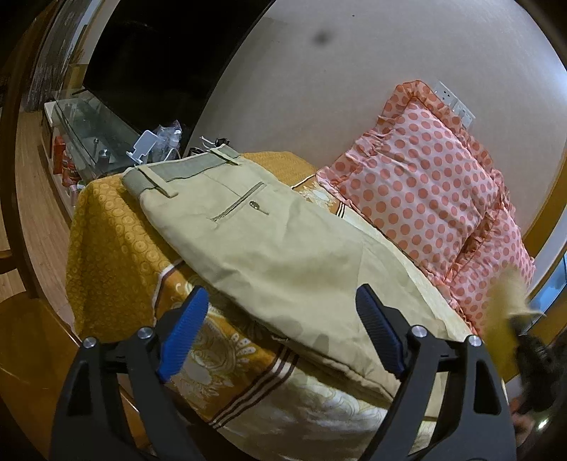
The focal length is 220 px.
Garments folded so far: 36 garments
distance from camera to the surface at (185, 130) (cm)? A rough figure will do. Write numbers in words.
Fifty-nine centimetres
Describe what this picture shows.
A pair of khaki pants is spread out on a bed with a yellow patterned cover and polka-dot pillows, with dark and blue gripper fingers in the foreground.
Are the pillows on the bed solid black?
No, they are not.
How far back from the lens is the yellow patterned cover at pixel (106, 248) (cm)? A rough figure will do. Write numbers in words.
Fifteen centimetres
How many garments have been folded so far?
36 garments
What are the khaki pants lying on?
The khaki pants are lying on the bed.
